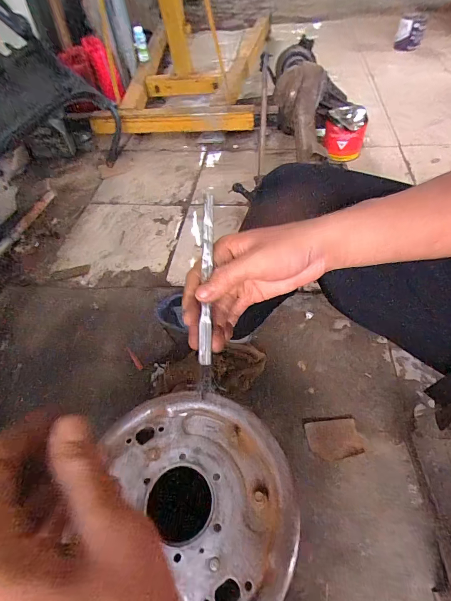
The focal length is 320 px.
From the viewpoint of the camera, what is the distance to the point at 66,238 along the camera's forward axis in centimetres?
110.0

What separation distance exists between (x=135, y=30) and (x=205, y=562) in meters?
2.002

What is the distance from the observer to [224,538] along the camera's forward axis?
39.8 centimetres

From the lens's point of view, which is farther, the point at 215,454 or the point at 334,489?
the point at 334,489

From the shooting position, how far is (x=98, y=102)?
49.31 inches

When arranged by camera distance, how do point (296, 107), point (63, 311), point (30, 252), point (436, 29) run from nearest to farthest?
point (63, 311) < point (30, 252) < point (296, 107) < point (436, 29)

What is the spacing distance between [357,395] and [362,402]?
0.054 feet

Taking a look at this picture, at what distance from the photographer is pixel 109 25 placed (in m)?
1.495

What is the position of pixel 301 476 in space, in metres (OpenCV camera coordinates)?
(0.143, 0.330, 0.604)

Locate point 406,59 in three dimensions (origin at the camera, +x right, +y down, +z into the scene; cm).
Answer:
(108.3, -144.2, 192.1)

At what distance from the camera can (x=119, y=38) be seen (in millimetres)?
1567

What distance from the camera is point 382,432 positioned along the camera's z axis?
0.642 metres

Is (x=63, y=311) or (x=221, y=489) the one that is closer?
(x=221, y=489)

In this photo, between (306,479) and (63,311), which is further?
(63,311)

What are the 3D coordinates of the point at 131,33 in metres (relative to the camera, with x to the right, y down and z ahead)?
(-0.451, -1.283, 1.542)

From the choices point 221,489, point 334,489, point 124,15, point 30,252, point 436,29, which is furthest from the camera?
point 436,29

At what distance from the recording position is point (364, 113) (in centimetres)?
123.7

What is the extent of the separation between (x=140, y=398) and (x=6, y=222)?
2.270 ft

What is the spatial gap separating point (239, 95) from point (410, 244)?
1.952 metres

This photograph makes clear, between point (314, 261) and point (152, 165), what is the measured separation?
1.307 metres

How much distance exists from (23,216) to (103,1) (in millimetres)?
1145

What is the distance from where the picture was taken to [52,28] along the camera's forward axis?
1473mm

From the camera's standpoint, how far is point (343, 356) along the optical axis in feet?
2.458
